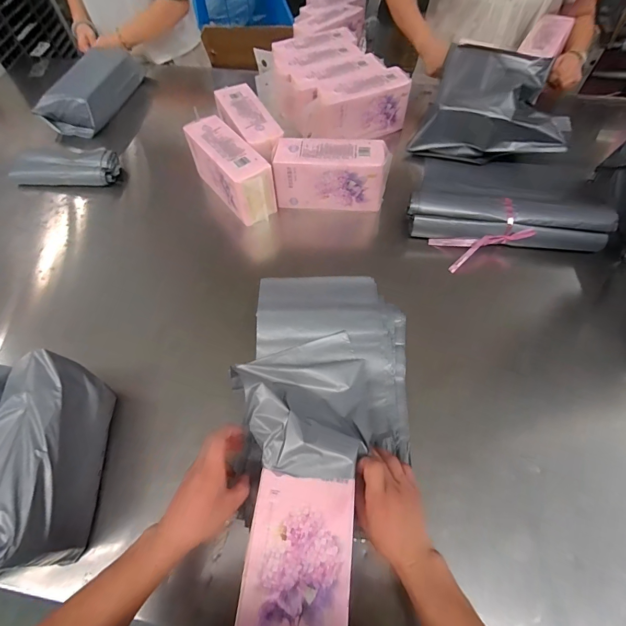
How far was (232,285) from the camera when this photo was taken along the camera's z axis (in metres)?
0.882

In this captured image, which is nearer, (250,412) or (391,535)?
(391,535)

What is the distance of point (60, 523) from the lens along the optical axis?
47.5 cm

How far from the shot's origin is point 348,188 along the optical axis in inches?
31.31

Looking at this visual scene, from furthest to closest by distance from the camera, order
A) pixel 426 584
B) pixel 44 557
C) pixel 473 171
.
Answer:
pixel 473 171 → pixel 44 557 → pixel 426 584

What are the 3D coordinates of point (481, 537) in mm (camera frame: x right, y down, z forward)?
(234, 312, 496)

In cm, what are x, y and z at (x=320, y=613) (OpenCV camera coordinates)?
(0.9, 34.7, 41.3)

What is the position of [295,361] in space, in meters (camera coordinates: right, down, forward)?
(-0.031, 0.086, 0.632)

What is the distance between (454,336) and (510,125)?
54.0 centimetres

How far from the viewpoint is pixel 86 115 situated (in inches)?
39.15

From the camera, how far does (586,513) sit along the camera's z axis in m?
0.552

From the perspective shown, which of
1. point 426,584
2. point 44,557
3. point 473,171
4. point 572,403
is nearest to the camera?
point 426,584

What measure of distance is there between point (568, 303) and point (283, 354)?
2.246 ft

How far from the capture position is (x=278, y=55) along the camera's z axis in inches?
39.48

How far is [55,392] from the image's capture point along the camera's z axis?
505 mm

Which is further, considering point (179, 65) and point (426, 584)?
point (179, 65)

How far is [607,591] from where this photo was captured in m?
0.502

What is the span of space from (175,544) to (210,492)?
0.202 feet

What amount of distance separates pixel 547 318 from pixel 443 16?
3.203ft

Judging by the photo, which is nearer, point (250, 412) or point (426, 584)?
point (426, 584)

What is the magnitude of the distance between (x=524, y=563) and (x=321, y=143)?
0.829 meters

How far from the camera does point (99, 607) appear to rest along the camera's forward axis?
35.6cm

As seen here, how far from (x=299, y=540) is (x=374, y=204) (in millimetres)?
678
